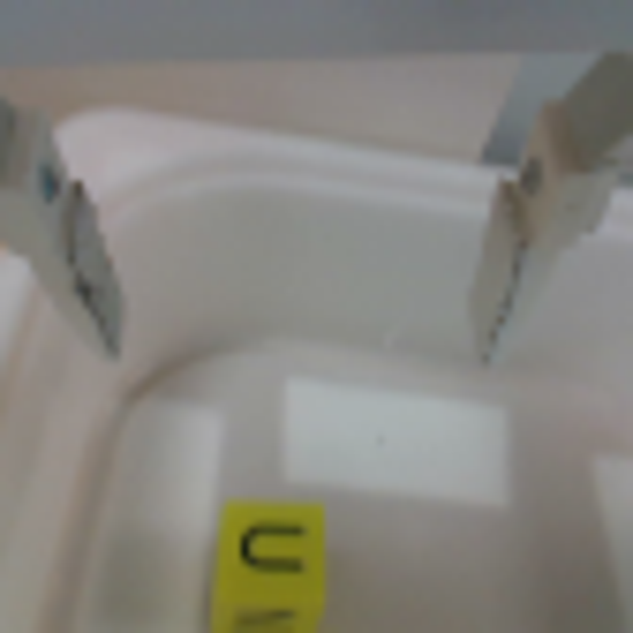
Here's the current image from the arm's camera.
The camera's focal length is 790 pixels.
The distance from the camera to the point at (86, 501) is 11.4 inches.
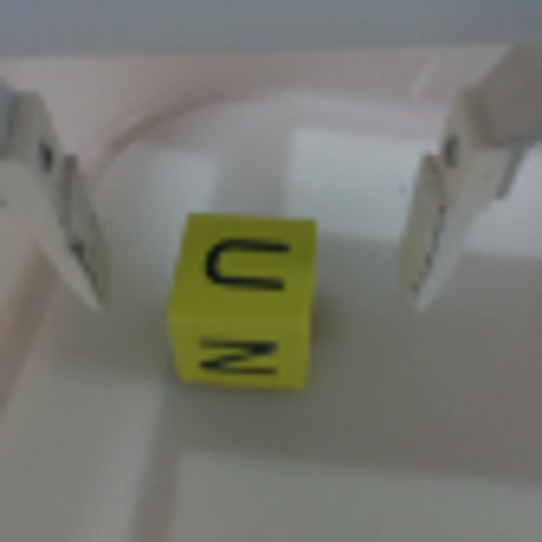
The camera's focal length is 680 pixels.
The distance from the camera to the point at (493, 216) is 8.9 inches.
